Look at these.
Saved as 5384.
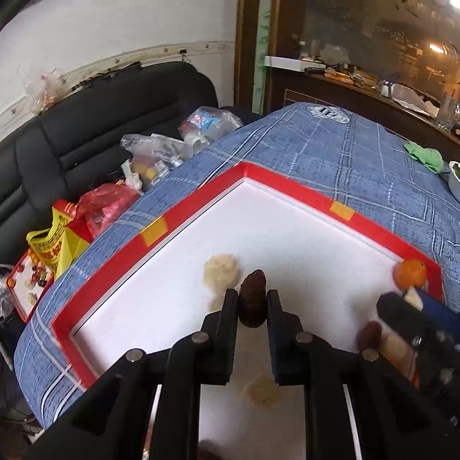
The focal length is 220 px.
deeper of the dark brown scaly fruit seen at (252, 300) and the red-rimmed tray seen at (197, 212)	The red-rimmed tray.
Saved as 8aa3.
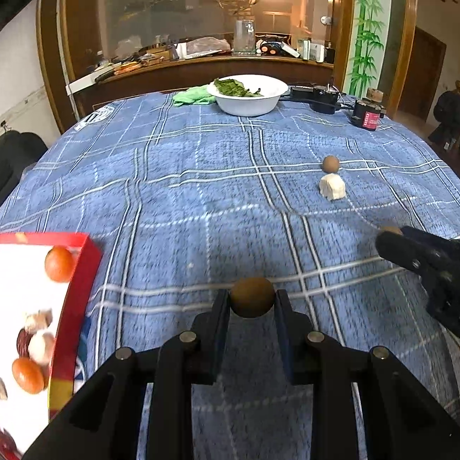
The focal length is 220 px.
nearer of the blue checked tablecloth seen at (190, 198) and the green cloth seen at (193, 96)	The blue checked tablecloth.
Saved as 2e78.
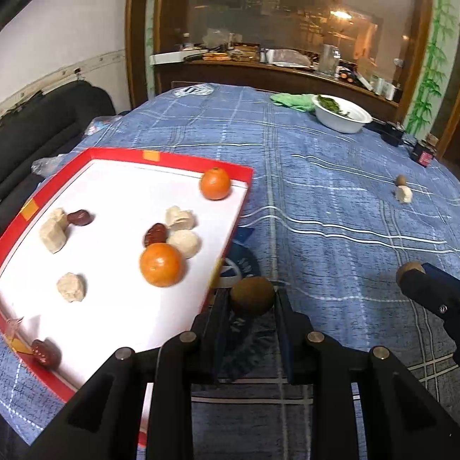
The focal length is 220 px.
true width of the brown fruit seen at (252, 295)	0.024 m.
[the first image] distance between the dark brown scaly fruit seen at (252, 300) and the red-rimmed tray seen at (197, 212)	0.126 m.
